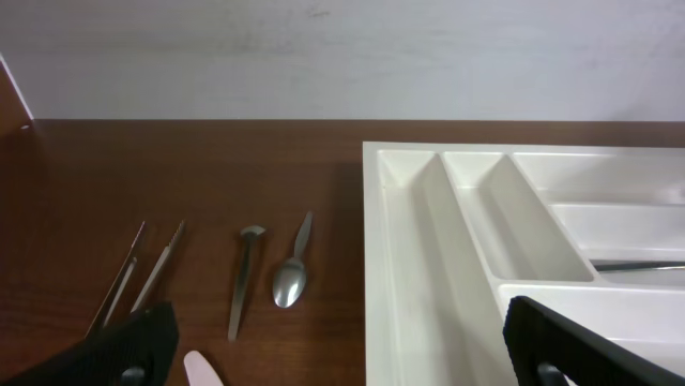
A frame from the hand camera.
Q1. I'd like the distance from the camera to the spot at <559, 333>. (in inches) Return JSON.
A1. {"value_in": 2.9}

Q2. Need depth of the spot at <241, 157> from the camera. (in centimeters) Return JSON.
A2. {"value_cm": 50.4}

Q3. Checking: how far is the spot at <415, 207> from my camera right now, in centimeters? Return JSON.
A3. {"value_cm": 41.3}

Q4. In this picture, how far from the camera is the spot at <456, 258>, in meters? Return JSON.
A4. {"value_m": 0.319}

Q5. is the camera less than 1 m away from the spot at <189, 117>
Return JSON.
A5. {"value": true}

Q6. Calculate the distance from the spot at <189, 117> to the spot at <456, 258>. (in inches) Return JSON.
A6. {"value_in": 20.5}

